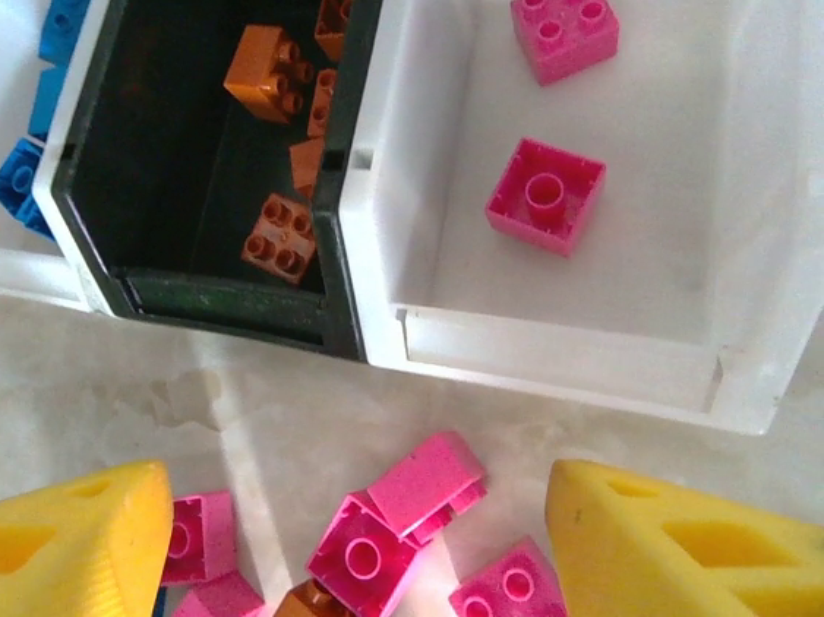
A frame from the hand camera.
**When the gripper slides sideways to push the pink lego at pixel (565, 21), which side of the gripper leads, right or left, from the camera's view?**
Right

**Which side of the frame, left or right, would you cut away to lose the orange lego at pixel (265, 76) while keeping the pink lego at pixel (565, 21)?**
Left

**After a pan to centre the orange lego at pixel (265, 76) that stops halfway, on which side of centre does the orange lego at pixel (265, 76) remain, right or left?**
Left

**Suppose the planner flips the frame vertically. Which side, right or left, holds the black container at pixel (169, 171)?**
Left

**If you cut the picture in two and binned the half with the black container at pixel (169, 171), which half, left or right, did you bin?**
Left

